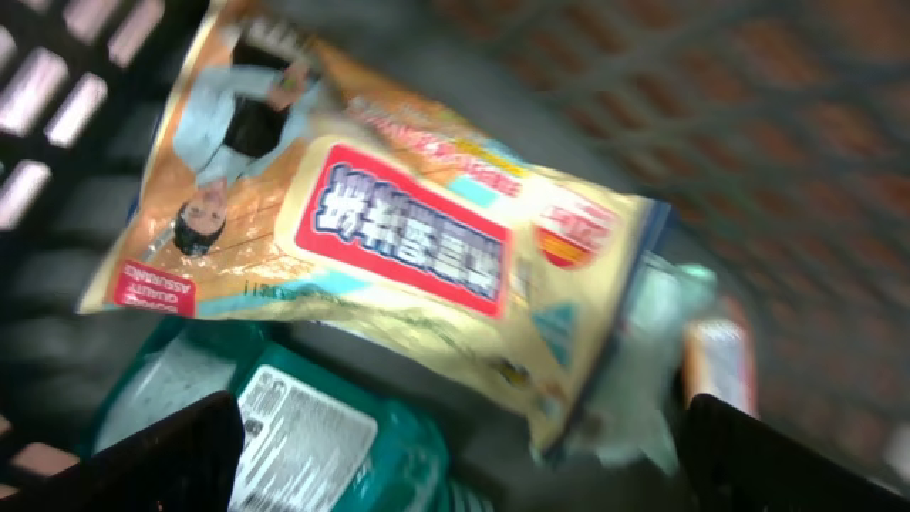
(1) how to center the jaws on the packet @ x=339, y=211? left or right, up or down, how much
Solution: Move 45 mm left and 11 mm up.
(2) Where along the depth axis is the packet @ x=339, y=211, counting from the camera?
Solution: Depth: 175 mm.
